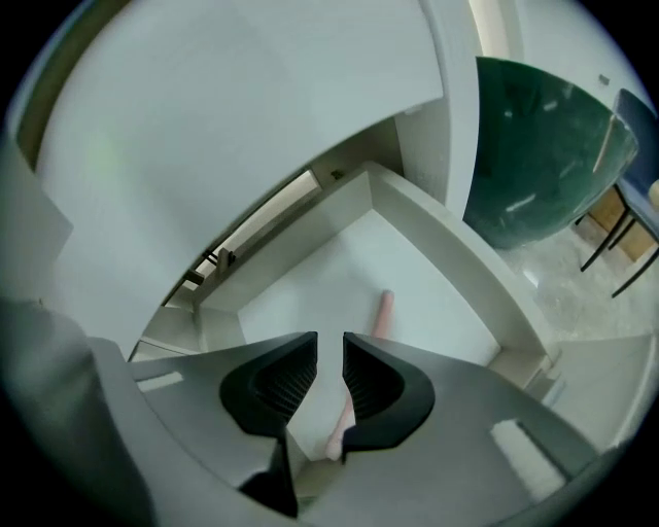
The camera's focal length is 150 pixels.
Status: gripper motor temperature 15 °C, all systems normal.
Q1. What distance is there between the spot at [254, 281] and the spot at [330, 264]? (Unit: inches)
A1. About 3.4 in apart.

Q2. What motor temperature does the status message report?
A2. The gripper motor temperature is reported as 15 °C.

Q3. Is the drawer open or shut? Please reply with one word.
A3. Open

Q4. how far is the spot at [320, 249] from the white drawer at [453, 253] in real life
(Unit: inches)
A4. Around 5.1 in.

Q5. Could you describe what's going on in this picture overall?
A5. A gripper with dark-tipped fingers is held over a white drawer that has a slim pink object inside. The view is a rounded wide-angle one with dark corners. Off to the right are a glossy green surface, a dark chair and a pale, shiny floor.

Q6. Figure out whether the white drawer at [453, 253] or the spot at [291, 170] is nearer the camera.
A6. It looks like the spot at [291, 170] is nearer.

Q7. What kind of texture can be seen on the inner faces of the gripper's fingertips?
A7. They have a row of fine ridges.

